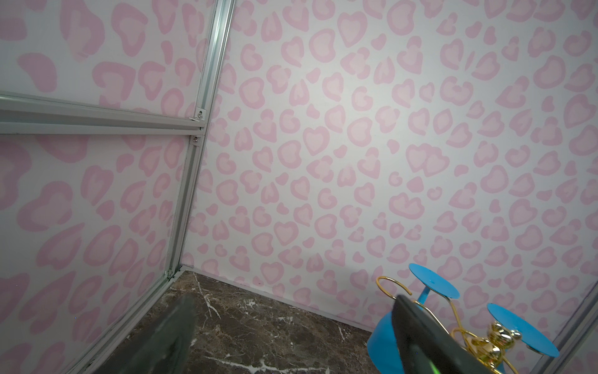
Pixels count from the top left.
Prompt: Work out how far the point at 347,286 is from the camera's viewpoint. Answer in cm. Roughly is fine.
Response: 65 cm

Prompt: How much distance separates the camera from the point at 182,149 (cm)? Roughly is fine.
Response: 53 cm

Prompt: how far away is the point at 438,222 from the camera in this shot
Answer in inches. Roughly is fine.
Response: 24 in

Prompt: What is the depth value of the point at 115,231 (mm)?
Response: 396 mm

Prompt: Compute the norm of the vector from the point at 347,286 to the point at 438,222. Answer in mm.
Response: 320 mm

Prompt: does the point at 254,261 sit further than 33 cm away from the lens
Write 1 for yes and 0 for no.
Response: 1

